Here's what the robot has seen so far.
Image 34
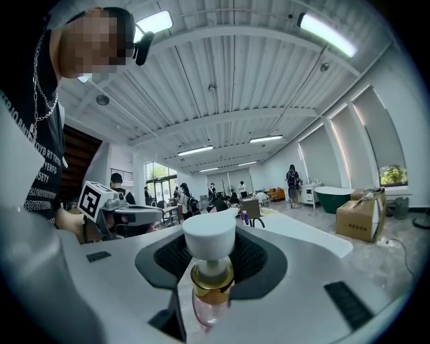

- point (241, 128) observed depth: 291 cm
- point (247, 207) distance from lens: 283 cm
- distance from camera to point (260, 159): 522 cm
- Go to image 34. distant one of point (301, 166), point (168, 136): point (301, 166)
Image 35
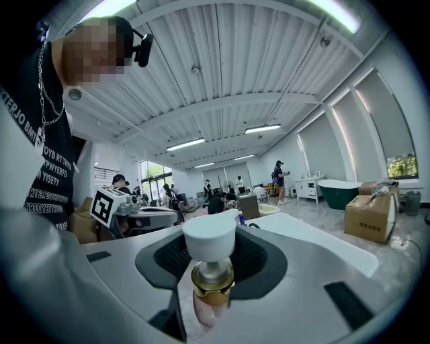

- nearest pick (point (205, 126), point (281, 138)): point (205, 126)
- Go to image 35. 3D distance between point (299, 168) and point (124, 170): 610 cm
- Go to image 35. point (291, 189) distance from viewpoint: 382 cm
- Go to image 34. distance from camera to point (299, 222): 110 cm
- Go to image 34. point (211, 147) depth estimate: 318 cm
